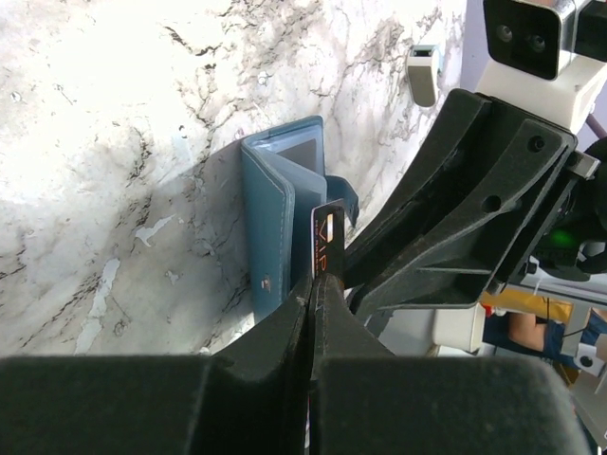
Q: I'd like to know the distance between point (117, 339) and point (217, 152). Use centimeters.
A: 9 cm
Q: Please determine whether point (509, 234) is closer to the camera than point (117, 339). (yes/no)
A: no
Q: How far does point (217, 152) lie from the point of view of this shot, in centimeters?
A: 20 cm
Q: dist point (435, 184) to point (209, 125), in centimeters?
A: 11 cm
